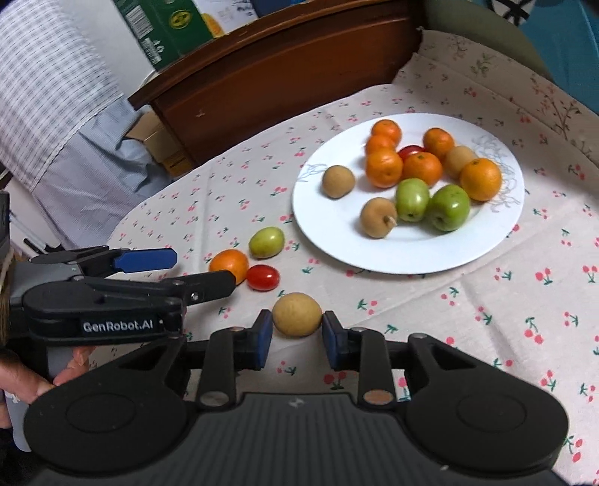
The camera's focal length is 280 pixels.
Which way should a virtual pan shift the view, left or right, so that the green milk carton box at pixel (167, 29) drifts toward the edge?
right
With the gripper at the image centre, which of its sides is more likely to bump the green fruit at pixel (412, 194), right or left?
right
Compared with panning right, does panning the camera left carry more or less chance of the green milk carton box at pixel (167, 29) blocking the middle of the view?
more
